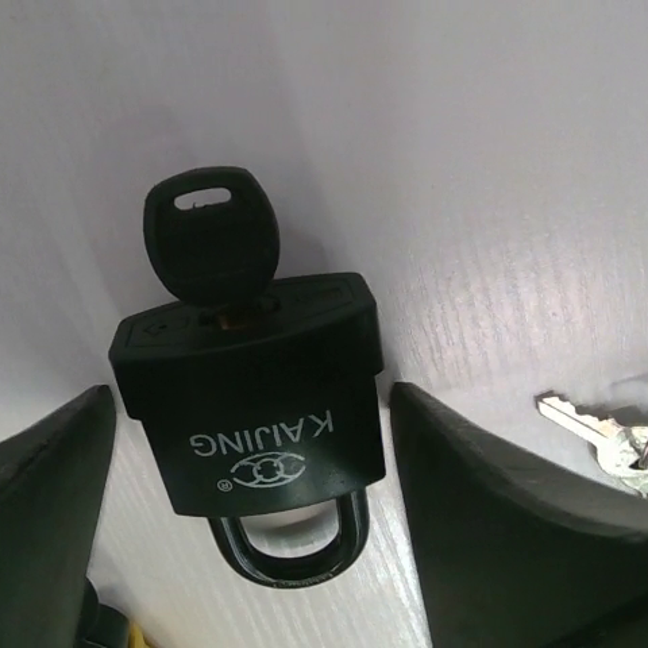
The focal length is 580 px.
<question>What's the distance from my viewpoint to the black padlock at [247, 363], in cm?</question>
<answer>11.7</answer>
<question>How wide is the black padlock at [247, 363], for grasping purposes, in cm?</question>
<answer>5.4</answer>
